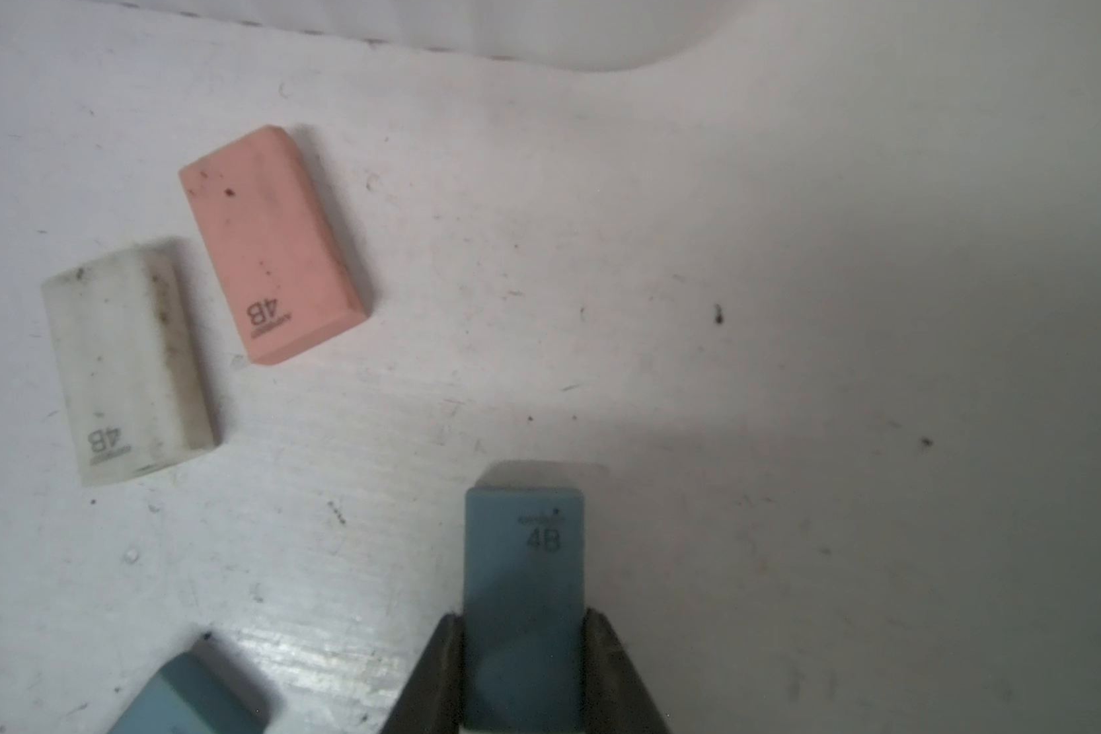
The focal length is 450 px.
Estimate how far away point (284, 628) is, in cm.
10.0
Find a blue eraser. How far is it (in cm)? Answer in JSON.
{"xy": [523, 560], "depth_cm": 9.1}
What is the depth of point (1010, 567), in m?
0.096
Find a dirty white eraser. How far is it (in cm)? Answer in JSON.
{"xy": [131, 362], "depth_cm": 9.5}
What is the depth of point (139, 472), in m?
0.095
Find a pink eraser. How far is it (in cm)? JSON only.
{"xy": [275, 244], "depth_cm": 9.6}
